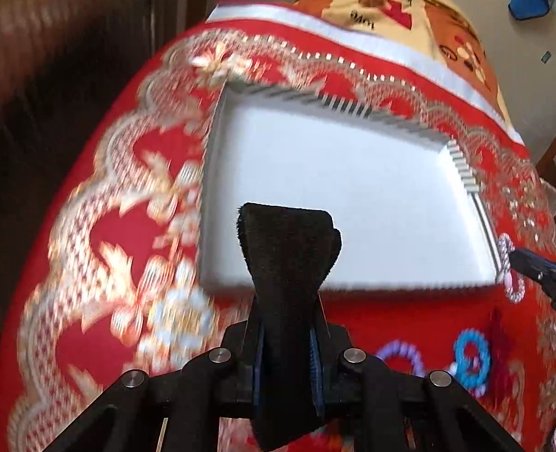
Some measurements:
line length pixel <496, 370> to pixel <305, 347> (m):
0.26
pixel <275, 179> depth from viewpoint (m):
0.27
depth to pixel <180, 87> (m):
0.31
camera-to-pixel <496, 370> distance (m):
0.20
